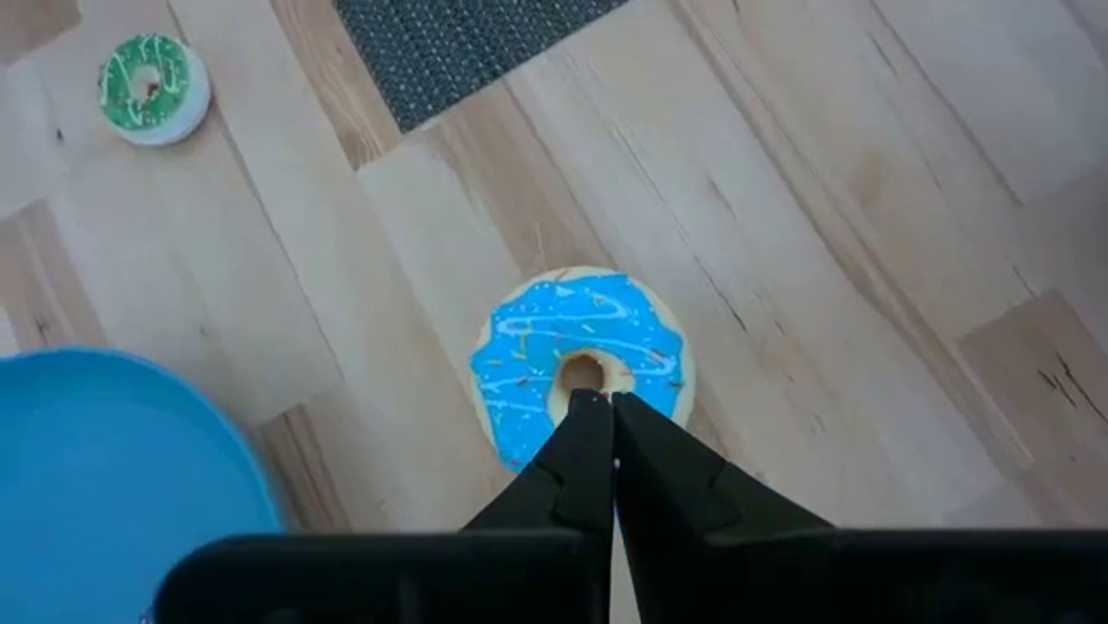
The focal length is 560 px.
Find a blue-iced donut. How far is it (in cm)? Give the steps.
Position in the image: (582, 311)
Edges: (474, 387), (681, 331)
Apparent span = √((681 − 474)² + (387 − 331)²) = 214 px
Physical span ≈ 7.6 cm
Distance from the camera = focal length × physical span ÷ apparent span = 560 × 7.6 ÷ 214 = 19.9 cm
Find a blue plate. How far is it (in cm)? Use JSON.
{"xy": [132, 482], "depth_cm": 23.5}
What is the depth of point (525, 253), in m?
0.237
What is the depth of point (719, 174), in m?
0.232
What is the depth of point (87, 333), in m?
0.255
